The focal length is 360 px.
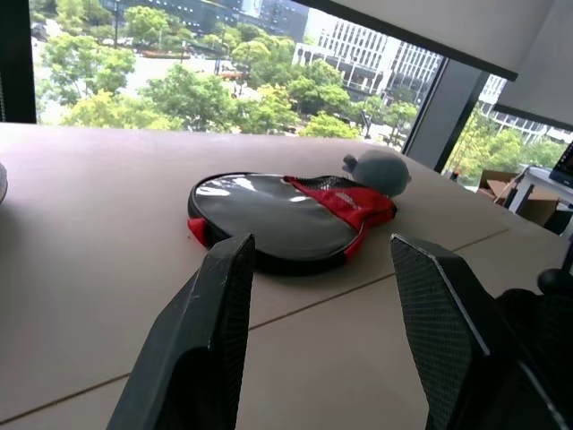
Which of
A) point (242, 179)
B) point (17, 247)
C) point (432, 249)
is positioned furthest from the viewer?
point (242, 179)

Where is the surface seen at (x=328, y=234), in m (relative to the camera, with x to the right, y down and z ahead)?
(0.046, 0.022, 0.405)

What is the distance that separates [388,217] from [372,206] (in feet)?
0.10

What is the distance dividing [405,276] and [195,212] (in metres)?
0.32

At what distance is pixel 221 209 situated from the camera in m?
0.40

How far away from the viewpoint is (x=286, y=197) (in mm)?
465

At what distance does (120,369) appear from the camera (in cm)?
23.2

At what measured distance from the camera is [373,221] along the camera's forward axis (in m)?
0.48

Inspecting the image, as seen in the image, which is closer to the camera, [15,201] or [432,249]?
[432,249]

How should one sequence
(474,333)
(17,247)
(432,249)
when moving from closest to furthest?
(474,333), (432,249), (17,247)

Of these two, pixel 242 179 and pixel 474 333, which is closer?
pixel 474 333

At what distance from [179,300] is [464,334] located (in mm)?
53

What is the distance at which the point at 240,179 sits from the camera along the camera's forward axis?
0.47 m

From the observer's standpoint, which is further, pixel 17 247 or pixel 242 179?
pixel 242 179

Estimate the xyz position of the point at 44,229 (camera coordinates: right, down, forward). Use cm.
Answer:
(-22.1, 1.4, 32.3)

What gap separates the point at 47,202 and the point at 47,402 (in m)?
0.22

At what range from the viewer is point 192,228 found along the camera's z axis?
36.1 centimetres

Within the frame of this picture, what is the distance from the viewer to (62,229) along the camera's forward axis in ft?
1.07

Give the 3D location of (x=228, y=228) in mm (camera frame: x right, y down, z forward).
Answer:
(-59, 14, 361)

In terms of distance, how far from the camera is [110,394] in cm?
21.8

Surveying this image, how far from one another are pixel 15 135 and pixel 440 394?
1.853 feet

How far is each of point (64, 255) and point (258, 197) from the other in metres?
0.22

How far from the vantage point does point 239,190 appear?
0.45m
